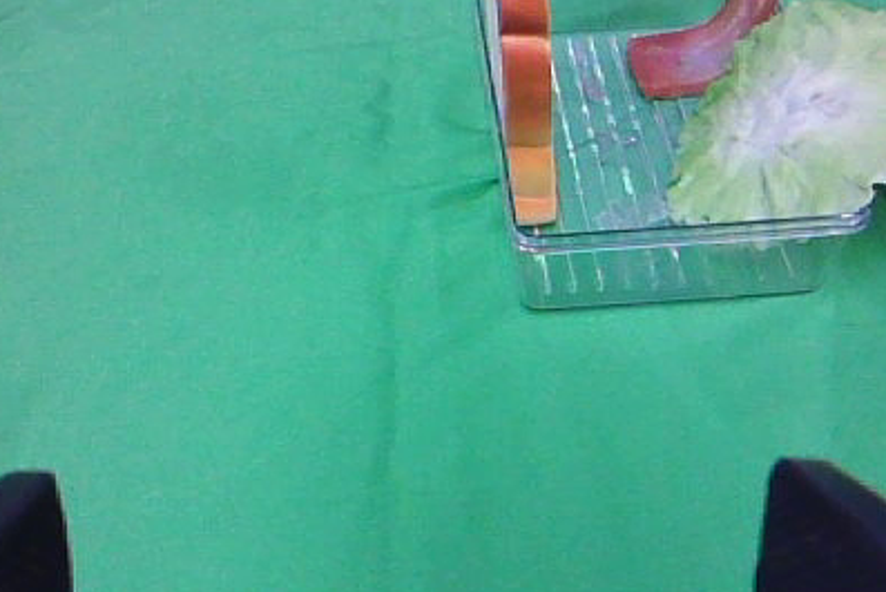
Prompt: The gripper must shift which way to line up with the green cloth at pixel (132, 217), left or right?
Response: left

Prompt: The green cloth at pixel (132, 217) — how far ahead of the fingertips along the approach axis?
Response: ~358 mm

